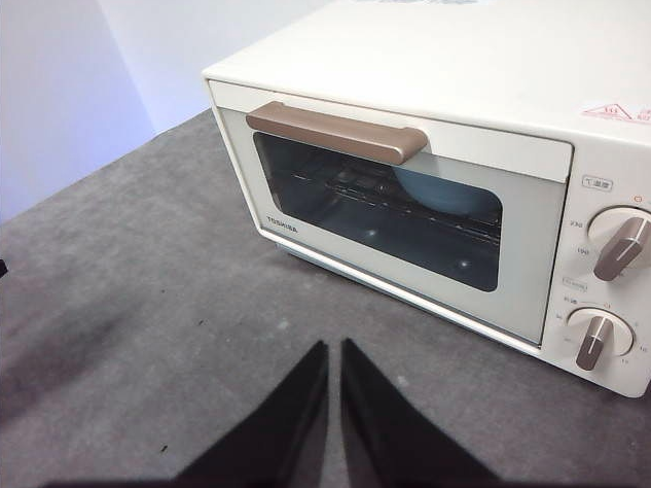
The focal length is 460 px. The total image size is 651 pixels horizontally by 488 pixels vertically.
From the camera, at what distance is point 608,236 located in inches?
9.17

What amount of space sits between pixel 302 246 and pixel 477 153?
23.2 cm

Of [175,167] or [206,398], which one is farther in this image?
[175,167]

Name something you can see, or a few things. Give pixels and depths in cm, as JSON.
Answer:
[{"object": "door handle", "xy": [339, 132], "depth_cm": 29.4}]

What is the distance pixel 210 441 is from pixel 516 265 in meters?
0.256

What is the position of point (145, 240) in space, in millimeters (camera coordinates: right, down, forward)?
(-222, -4, 577)

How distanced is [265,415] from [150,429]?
13.21 inches

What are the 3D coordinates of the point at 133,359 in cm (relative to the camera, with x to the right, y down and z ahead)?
(-17.6, 10.6, 43.0)

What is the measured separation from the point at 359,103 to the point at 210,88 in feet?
0.533

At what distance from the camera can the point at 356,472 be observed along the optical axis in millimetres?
94

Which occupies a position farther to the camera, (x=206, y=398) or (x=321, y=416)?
(x=206, y=398)

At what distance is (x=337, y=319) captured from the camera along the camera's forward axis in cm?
42.2

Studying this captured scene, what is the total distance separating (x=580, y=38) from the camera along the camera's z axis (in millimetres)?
296

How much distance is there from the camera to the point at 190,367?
0.412 m

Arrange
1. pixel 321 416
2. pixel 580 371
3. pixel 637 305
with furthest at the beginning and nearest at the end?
pixel 580 371, pixel 637 305, pixel 321 416

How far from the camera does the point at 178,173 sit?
27.41 inches

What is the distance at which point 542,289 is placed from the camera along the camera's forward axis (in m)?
0.291

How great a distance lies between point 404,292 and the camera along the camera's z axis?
0.395 m
